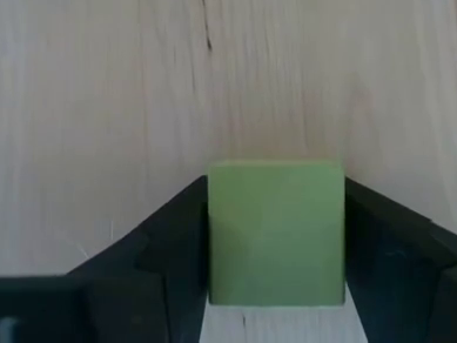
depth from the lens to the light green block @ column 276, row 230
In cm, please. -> 8.0
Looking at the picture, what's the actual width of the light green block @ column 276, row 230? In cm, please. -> 2.8
